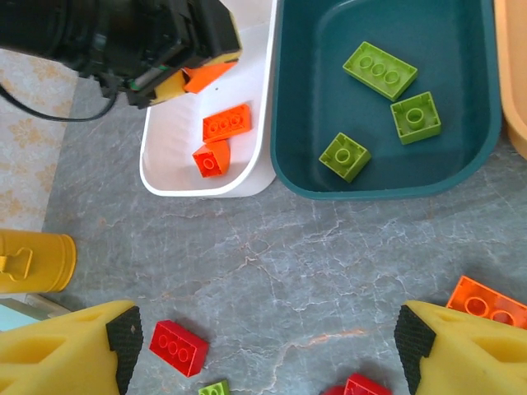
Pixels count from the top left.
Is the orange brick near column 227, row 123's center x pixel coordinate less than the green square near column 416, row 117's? yes
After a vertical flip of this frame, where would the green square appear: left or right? right
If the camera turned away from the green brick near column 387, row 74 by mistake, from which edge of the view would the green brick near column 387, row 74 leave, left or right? right
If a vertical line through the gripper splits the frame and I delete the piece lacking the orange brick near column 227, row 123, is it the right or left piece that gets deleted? right
